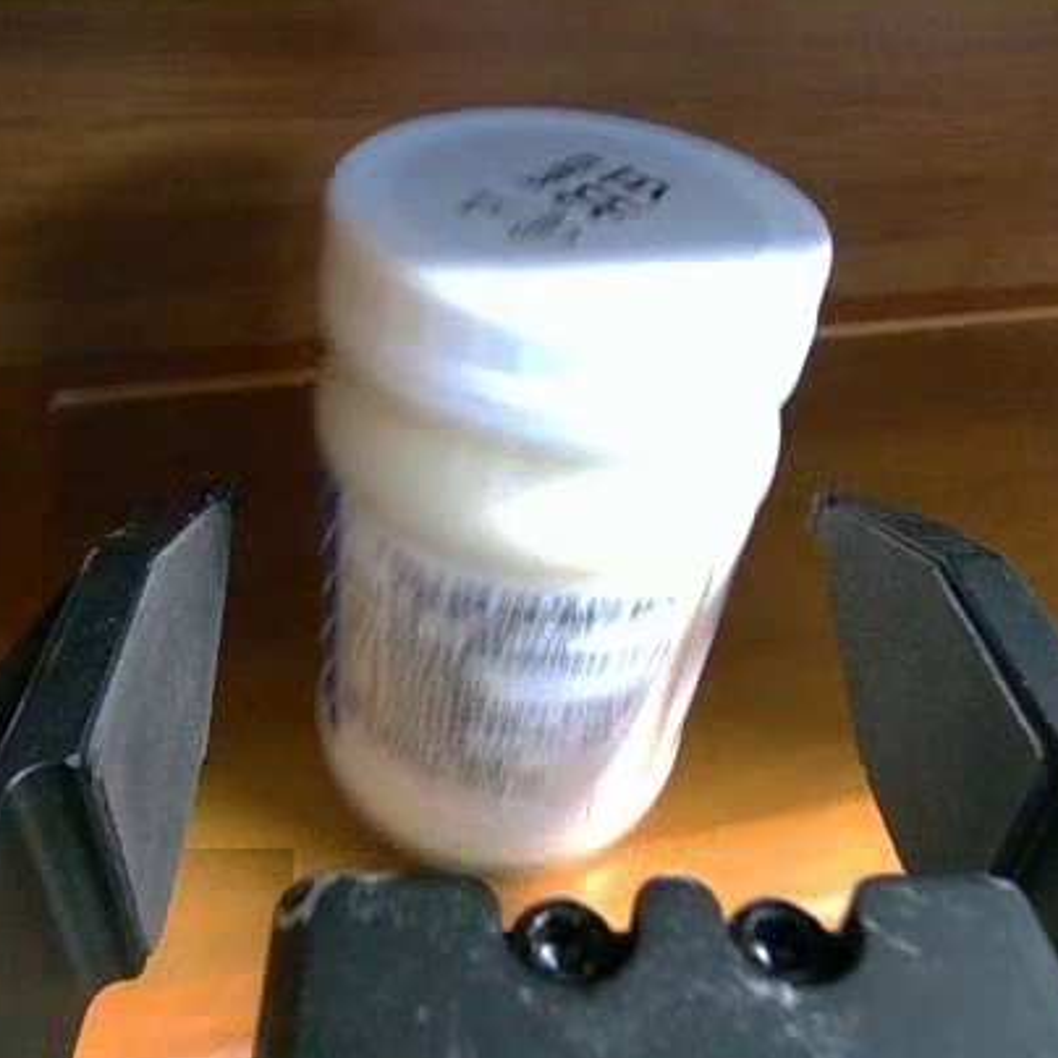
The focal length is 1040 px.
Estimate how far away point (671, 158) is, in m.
0.130
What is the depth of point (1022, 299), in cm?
30.5
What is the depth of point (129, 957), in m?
0.078
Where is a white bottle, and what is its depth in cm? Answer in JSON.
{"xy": [569, 299], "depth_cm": 10.2}
